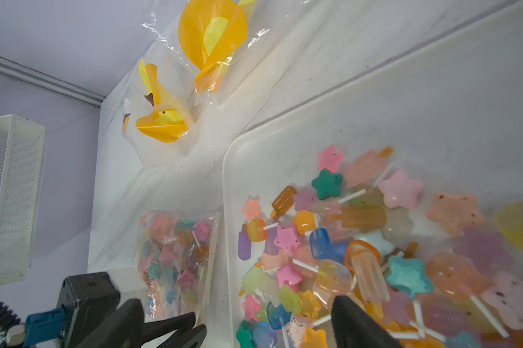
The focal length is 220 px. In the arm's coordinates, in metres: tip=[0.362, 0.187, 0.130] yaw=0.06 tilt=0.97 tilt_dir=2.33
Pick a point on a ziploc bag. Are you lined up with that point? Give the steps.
Ziploc bag: at (250, 19)
Where the gripper would land, going straight down: (318, 280)
Gap right in the picture ≈ -0.036 m
Gap up in the picture ≈ 0.215 m
Picture right, in the arm's axes = (cos(yaw), sin(yaw)) = (cos(0.06), sin(0.06)) = (0.998, 0.060)
Picture up, in the arm's axes = (-sin(yaw), cos(yaw)) = (-0.060, 0.998)
Move = gap right × picture right + gap up × picture up = -0.036 × (0.998, 0.060) + 0.215 × (-0.060, 0.998) = (-0.049, 0.212) m
New position = tip + move = (0.362, 0.187) + (-0.049, 0.212) = (0.313, 0.399) m
Length of the move = √((-0.049)² + 0.212²) = 0.218 m
Lined up (within 0.02 m)? 0.218 ≥ 0.02, so no
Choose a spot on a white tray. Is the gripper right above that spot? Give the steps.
White tray: at (454, 104)
Where the gripper would land, going straight down: (318, 280)
Gap right in the picture ≈ 0.085 m
Gap up in the picture ≈ 0.105 m
Picture right, in the arm's axes = (cos(yaw), sin(yaw)) = (cos(0.06), sin(0.06)) = (0.998, 0.060)
Picture up, in the arm's axes = (-sin(yaw), cos(yaw)) = (-0.060, 0.998)
Move = gap right × picture right + gap up × picture up = 0.085 × (0.998, 0.060) + 0.105 × (-0.060, 0.998) = (0.079, 0.110) m
New position = tip + move = (0.362, 0.187) + (0.079, 0.110) = (0.441, 0.297) m
Length of the move = √(0.079² + 0.110²) = 0.135 m
Lined up (within 0.02 m)? 0.135 ≥ 0.02, so no
